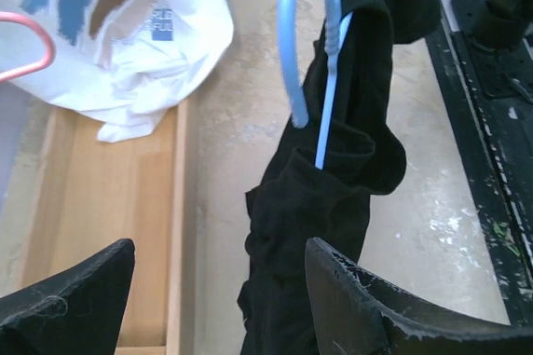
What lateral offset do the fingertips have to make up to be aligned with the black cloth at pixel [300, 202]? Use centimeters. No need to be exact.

Compared with the fingertips, the black cloth at pixel [300, 202] sits off to the side by 4 centimeters to the right.

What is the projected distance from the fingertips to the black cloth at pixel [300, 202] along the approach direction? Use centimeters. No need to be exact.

Counting only the direction the gripper points, the black cloth at pixel [300, 202] is ahead of the jaw tips by 4 centimeters.

